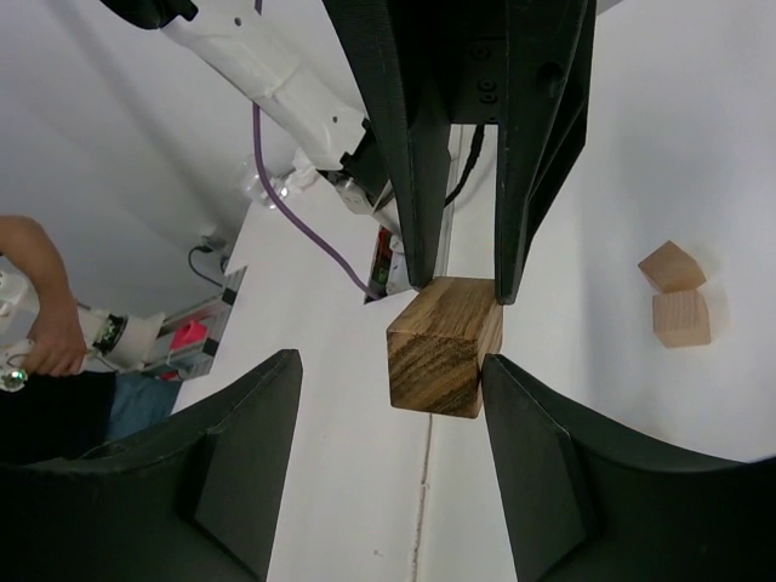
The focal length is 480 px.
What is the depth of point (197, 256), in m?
1.329
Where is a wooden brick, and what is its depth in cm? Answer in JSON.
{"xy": [440, 338], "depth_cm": 14.7}
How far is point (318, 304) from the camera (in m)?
0.698
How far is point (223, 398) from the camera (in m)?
0.103
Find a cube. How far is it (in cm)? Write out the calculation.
Pixel: (680, 314)
Edges: (678, 292), (683, 345)
Span in pixels = √((683 − 678)² + (345 − 292)²) = 53 px
Actual span ≈ 3.8 cm
Depth = focal length × actual span / span in pixels = 480 × 3.8 / 53 = 34.4 cm
